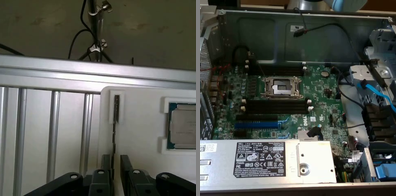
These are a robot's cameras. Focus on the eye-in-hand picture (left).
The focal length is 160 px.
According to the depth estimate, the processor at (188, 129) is 171 millimeters from the camera.
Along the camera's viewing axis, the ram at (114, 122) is 165 millimeters out.
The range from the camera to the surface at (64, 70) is 194 millimeters.
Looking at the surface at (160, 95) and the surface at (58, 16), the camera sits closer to the surface at (160, 95).
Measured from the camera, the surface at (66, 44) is 1038 millimeters away.
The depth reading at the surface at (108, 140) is 186 millimeters.
